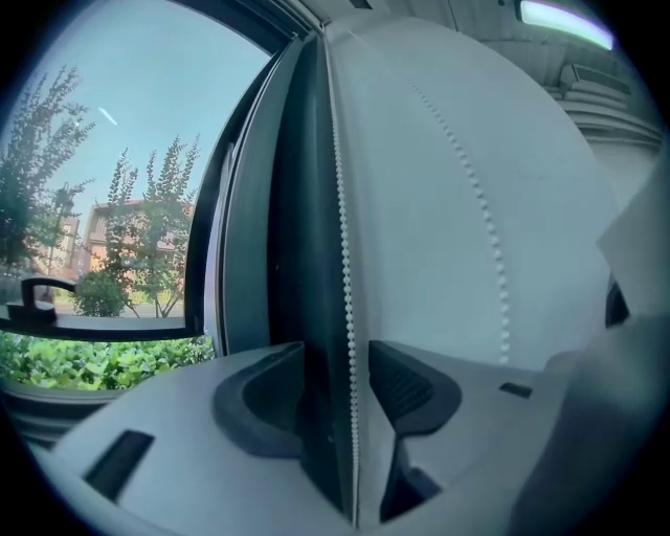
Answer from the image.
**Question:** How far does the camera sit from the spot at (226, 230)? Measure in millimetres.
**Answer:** 87mm

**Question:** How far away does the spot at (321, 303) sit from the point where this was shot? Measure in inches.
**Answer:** 4.0in

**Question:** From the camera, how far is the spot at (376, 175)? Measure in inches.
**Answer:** 4.8in

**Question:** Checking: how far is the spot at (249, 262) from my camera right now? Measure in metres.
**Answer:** 0.098m

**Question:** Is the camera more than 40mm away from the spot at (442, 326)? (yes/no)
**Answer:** yes

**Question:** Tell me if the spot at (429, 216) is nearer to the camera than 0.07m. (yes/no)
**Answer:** no

